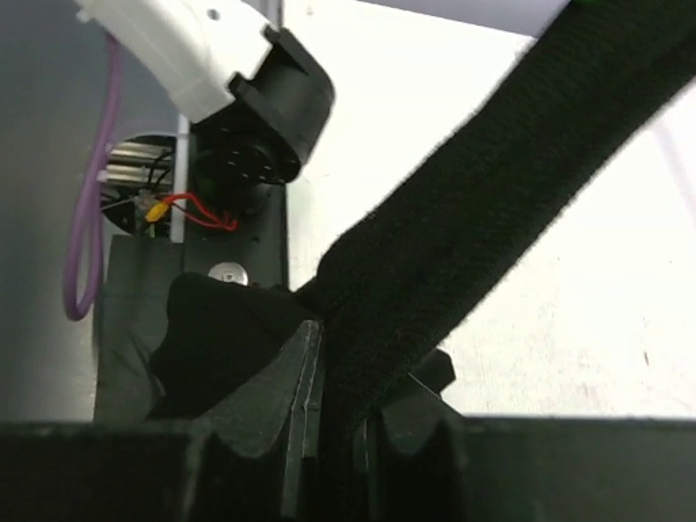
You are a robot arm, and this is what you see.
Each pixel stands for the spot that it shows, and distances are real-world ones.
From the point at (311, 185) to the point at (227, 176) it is 121 millimetres.
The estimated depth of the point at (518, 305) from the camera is 489 millimetres.
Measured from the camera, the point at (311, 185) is 473 millimetres away.
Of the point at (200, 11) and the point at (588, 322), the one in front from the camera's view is the point at (200, 11).
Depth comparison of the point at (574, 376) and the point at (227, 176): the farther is the point at (574, 376).
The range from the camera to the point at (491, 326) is 472 millimetres.
